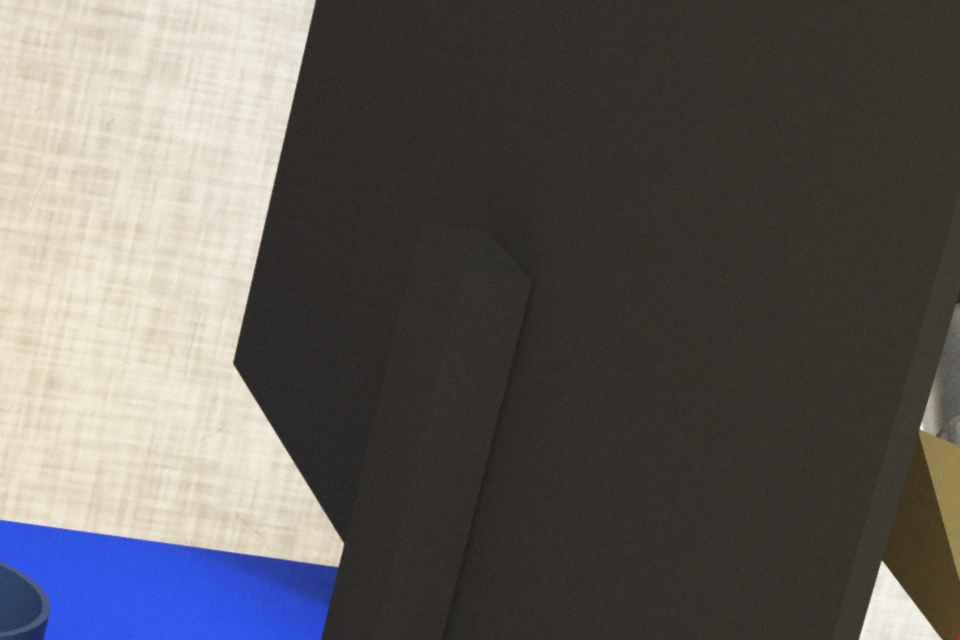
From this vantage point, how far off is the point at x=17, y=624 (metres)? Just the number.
1.3
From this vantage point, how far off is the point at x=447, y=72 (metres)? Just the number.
1.3
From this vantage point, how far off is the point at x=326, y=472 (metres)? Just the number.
1.4
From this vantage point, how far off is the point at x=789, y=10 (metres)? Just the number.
1.0
